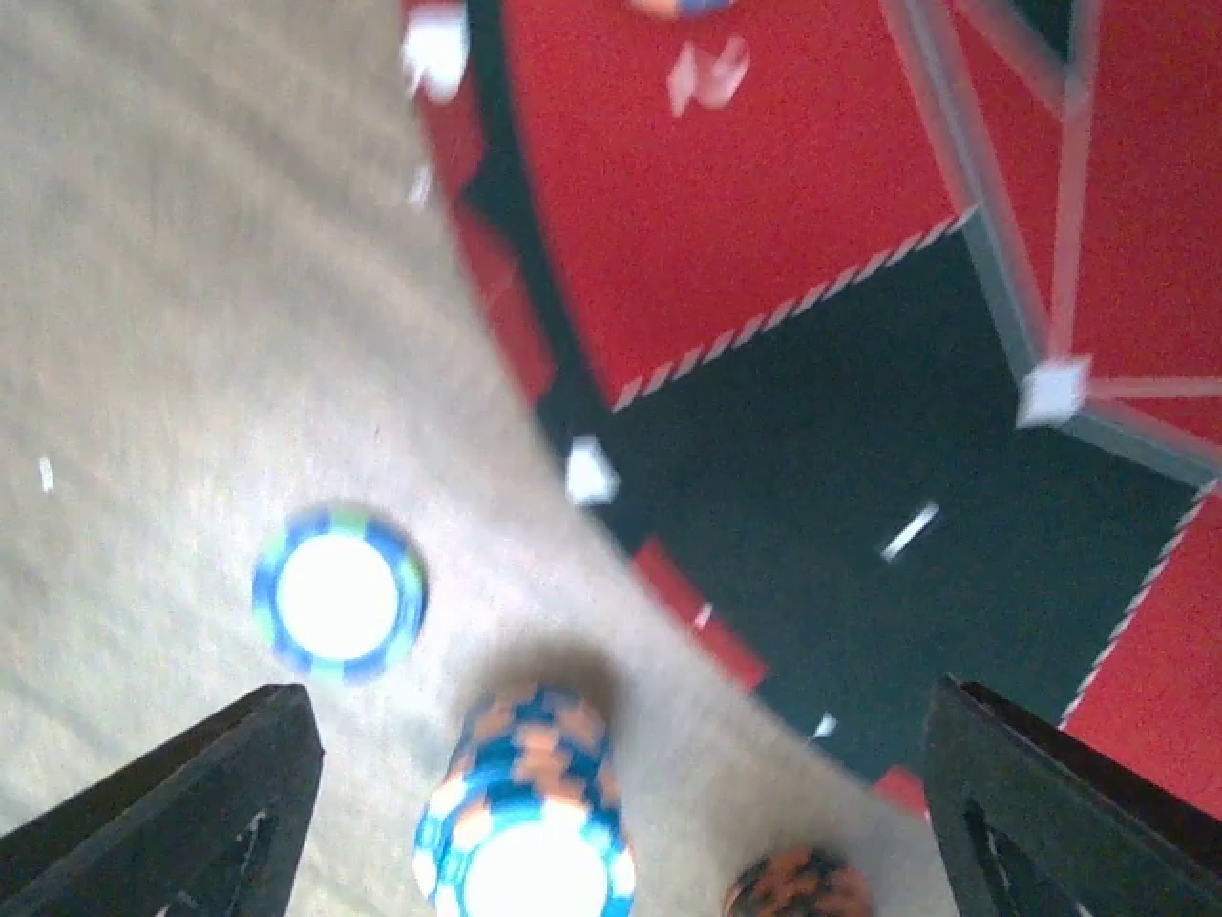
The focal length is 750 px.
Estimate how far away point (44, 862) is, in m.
0.054
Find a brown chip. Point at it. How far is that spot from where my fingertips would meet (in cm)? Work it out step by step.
Where the fingertips would meet: pixel (619, 727), depth ≈ 9.5 cm
Brown chip: pixel (802, 891), depth ≈ 17.7 cm
Ahead = object depth − fingertip depth = 17.7 − 9.5 = 8.2 cm
Right of the fingertips ≈ 4.5 cm
Down from the fingertips ≈ 6.9 cm
Total distance = √(ahead² + right² + down²) = √(8.2² + 4.5² + 6.9²) = 11.6 cm
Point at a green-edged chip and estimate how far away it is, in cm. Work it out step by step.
Position in the image: (340, 593)
Edge pixels: (278, 656), (402, 532)
Apparent size = √((402 − 278)² + (656 − 532)²) = 175 px
Real size ≈ 4.2 cm
Distance from the camera = focal length × real size ÷ apparent size = 750 × 4.2 ÷ 175 = 18.0 cm
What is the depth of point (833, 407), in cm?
16.9
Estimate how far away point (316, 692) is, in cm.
18.0
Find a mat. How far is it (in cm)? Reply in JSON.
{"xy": [764, 230], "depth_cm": 16.2}
